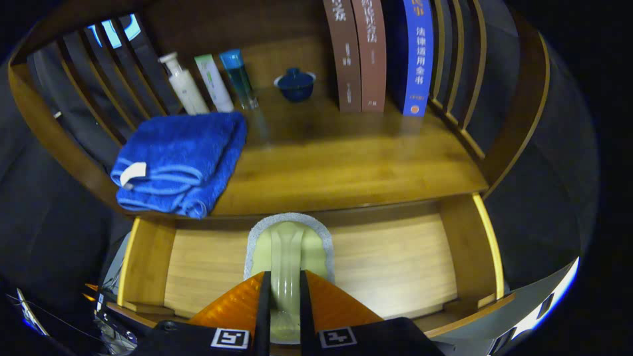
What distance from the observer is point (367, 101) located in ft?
1.08

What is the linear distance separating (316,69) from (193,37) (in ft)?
0.95

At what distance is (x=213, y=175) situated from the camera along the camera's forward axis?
25.1 centimetres

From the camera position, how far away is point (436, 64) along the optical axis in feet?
0.89

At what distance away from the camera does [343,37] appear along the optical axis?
0.769 ft

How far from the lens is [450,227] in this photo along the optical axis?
0.962 ft

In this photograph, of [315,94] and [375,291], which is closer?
[375,291]

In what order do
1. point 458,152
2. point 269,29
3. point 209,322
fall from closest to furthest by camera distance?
point 209,322
point 458,152
point 269,29

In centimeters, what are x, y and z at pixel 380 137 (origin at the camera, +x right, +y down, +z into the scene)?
(9.4, -6.7, 30.3)

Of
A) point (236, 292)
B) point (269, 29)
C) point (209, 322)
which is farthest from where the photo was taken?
point (269, 29)

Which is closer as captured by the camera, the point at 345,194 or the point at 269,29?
the point at 345,194

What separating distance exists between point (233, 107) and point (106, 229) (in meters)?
1.09

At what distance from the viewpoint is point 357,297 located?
0.27m

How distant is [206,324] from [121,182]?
0.28 m

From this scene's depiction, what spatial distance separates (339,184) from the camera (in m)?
0.25

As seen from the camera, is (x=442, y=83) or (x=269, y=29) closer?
(x=442, y=83)

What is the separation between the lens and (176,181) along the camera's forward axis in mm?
224

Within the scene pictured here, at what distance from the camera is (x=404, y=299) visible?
256 mm

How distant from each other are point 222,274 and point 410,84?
45.1 cm

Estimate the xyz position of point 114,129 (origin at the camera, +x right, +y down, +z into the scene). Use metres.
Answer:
(-0.320, -0.097, 0.230)

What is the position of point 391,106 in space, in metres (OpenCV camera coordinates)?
(0.138, -0.147, 0.356)

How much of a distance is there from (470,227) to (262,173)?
0.989ft

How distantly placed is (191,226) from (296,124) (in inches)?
11.65
